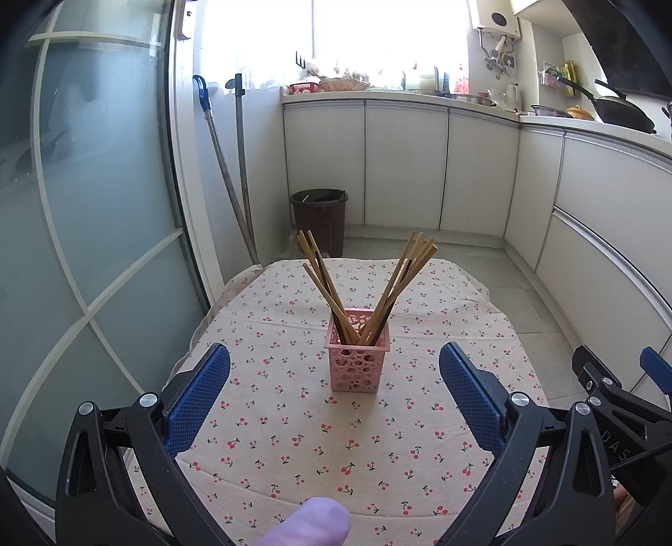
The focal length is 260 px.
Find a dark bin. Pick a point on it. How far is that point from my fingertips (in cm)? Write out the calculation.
Where the fingertips would meet: pixel (335, 341), depth ≈ 13.1 cm
Dark bin: pixel (318, 209), depth ≈ 104.1 cm
Ahead = object depth - fingertip depth = 104.1 - 13.1 = 91.0 cm
Right of the fingertips ≈ -7.1 cm
Down from the fingertips ≈ -30.1 cm
Distance = √(ahead² + right² + down²) = √(91.0² + (-7.1)² + (-30.1)²) = 96.1 cm
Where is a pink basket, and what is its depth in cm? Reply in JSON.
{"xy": [355, 368], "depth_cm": 31.6}
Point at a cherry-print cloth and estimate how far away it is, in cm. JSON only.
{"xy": [397, 454], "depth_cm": 25.9}
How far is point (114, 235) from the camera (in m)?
0.266
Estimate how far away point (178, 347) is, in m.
0.420
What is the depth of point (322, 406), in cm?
32.7
